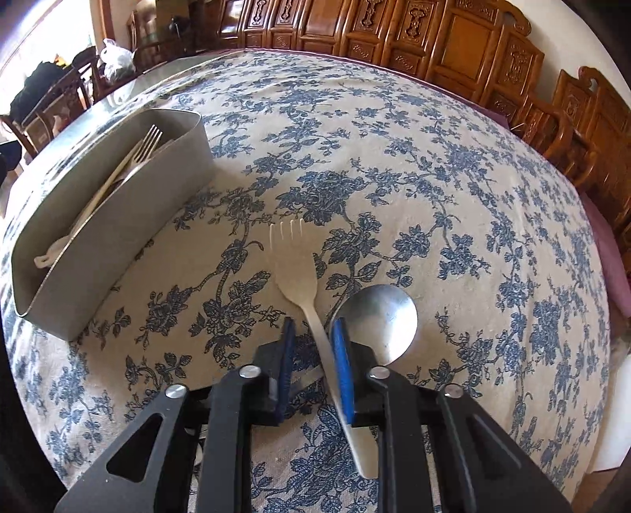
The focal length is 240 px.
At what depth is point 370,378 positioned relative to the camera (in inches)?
2.93

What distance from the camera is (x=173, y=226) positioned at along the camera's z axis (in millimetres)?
161

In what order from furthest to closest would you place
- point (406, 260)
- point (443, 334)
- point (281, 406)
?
point (406, 260) > point (443, 334) > point (281, 406)

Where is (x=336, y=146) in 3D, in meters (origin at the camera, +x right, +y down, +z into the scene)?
(0.022, -0.116, 0.215)

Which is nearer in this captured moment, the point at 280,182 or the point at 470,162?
the point at 280,182

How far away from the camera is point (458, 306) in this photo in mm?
140

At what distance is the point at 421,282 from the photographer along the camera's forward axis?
148 mm

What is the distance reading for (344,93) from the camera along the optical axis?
29.6 centimetres

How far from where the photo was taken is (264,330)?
0.420 ft

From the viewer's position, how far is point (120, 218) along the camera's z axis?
0.118 meters

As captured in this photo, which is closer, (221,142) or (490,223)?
(490,223)

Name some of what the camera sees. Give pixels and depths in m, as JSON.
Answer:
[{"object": "metal spoon", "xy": [383, 320], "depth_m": 0.119}, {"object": "grey metal tray", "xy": [130, 233], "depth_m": 0.132}, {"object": "cream plastic fork", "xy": [300, 284], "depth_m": 0.142}]

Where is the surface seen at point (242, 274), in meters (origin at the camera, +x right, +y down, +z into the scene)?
(-0.044, 0.005, 0.144)

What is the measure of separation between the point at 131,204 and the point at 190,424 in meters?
0.137

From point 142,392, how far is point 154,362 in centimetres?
2.2

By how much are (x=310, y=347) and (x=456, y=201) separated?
18.0cm

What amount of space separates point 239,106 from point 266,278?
25.9 centimetres

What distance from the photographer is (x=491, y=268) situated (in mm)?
156
